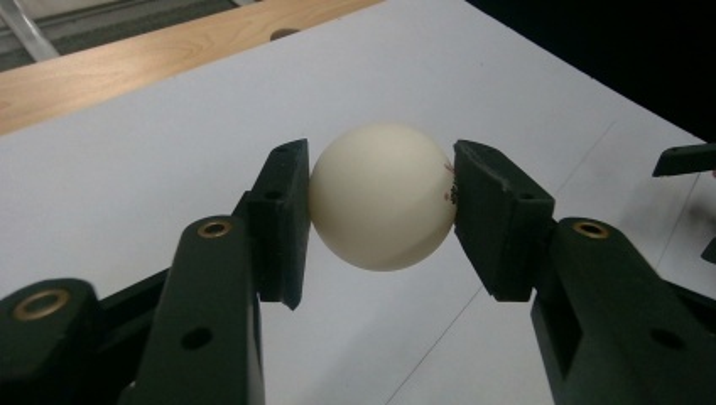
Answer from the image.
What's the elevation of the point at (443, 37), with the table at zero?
It's 0.0 cm up.

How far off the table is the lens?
It's 21.7 cm up.

